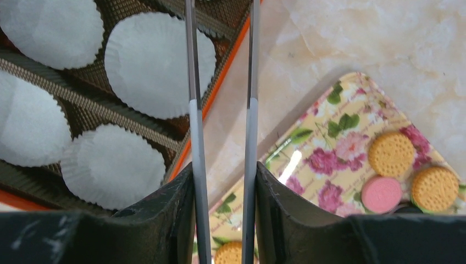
Question: Can you estimate how wide the orange cookie at (392, 150) actually is?
A: 47 millimetres
B: 205 millimetres
C: 77 millimetres
D: 126 millimetres
Answer: A

Question: What's the depth to the orange cookie at (392, 150)?
A: 158 millimetres
B: 250 millimetres
C: 100 millimetres
D: 396 millimetres
Answer: B

Question: dist the floral tray at (316, 159) to the orange cookie at (392, 150)?
A: 250 millimetres
B: 117 millimetres
C: 171 millimetres
D: 80 millimetres
Answer: D

